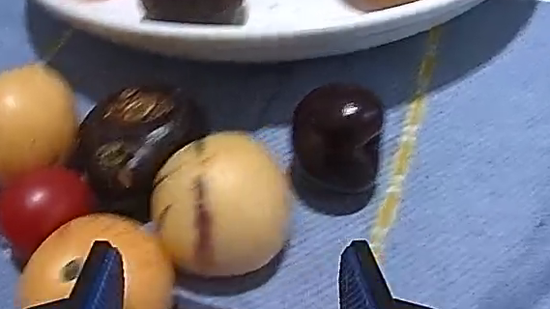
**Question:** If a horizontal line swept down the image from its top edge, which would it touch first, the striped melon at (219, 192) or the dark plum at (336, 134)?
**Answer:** The dark plum.

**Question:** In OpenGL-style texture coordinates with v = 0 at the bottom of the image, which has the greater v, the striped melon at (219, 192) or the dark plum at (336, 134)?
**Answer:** The dark plum.

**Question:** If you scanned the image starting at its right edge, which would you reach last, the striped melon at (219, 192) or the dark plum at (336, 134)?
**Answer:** The striped melon.

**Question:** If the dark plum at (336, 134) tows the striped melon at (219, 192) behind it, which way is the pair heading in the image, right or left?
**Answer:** Right.

